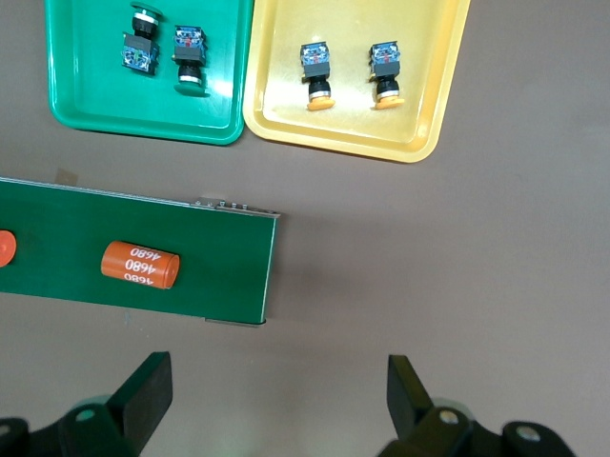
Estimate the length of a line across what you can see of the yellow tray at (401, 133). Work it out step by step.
Real size ~ 26.4 cm
Opposite edges: (249, 59), (450, 82)
Size in pixels = sqrt((450 - 249)**2 + (82 - 59)**2) = 202 px
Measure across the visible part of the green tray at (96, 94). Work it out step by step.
Real size ~ 24.9 cm
Opposite edges: (49, 72), (244, 72)
Size in pixels = 244 - 49 = 195 px
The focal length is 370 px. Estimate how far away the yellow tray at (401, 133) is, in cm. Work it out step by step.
Depth = focal length * real size / size in pixels = 370 * 26.4 / 202 = 48.4 cm
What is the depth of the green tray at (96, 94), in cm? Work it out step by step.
Depth = focal length * real size / size in pixels = 370 * 24.9 / 195 = 47.2 cm
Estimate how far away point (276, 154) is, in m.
0.523
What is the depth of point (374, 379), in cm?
60.9
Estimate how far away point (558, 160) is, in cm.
53.7
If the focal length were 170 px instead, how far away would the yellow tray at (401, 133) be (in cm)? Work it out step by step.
Depth = focal length * real size / size in pixels = 170 * 26.4 / 202 = 22.2 cm
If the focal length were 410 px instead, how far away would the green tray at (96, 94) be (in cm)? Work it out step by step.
Depth = focal length * real size / size in pixels = 410 * 24.9 / 195 = 52.4 cm
